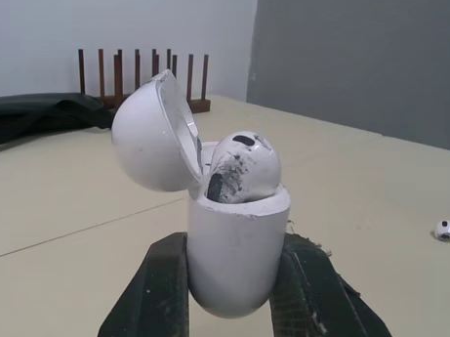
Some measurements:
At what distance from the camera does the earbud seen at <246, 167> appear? about 7.3 centimetres
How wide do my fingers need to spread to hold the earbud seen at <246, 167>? about 1.4 centimetres
